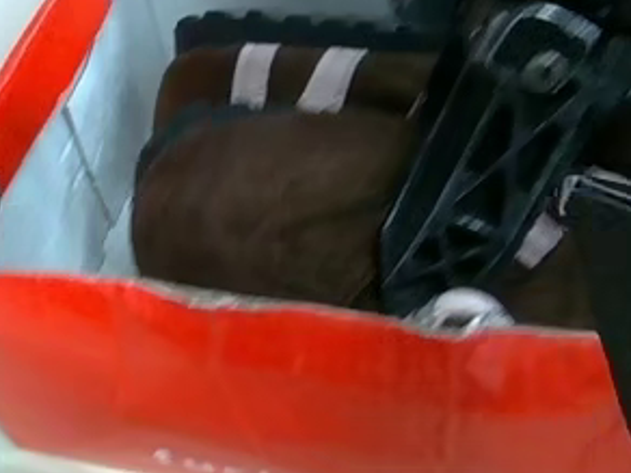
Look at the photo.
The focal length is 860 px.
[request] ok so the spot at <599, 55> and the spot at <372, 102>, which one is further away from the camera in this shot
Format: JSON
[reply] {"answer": "spot at <372, 102>"}
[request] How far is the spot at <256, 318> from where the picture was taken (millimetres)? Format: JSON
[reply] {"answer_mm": 137}
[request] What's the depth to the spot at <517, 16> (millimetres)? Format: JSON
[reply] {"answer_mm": 148}
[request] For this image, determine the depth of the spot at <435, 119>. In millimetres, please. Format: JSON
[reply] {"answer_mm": 170}
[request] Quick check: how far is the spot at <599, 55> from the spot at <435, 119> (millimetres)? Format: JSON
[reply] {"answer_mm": 32}
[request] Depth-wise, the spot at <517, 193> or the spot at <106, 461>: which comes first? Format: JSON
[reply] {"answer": "spot at <517, 193>"}
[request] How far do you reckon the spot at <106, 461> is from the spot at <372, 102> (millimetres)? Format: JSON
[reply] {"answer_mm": 107}
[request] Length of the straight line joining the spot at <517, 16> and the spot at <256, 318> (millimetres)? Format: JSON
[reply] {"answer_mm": 68}
